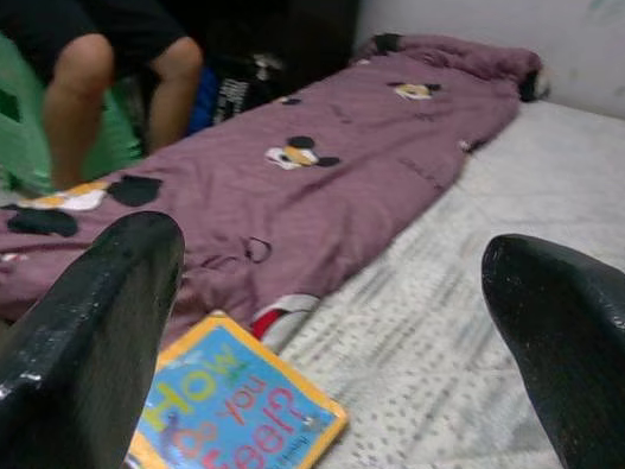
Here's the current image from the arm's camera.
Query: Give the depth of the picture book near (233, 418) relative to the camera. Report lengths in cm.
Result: 45.8 cm
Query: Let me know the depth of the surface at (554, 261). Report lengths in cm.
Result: 8.1 cm
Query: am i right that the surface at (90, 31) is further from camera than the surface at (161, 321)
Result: yep
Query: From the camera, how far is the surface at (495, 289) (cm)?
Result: 10.0 cm
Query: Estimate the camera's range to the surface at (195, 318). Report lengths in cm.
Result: 53.7 cm
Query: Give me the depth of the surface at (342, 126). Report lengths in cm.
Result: 101.4 cm
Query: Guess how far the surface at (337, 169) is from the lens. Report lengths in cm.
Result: 84.3 cm
